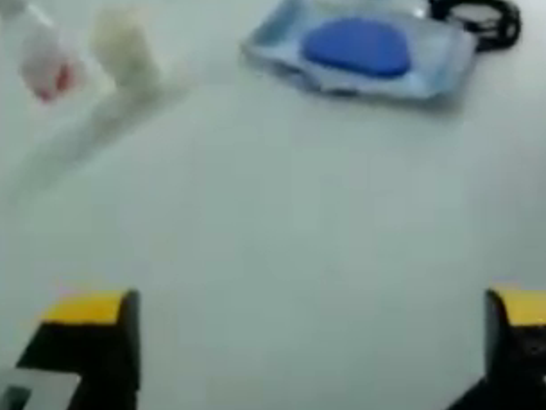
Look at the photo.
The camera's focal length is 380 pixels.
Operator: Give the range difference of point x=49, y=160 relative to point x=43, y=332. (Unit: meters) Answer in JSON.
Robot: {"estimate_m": 0.266}
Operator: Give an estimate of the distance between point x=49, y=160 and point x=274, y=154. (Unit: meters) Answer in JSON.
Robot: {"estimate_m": 0.244}
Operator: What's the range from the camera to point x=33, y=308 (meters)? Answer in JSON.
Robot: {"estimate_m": 0.262}
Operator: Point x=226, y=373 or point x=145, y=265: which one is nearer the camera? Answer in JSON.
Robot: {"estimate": "point x=226, y=373"}
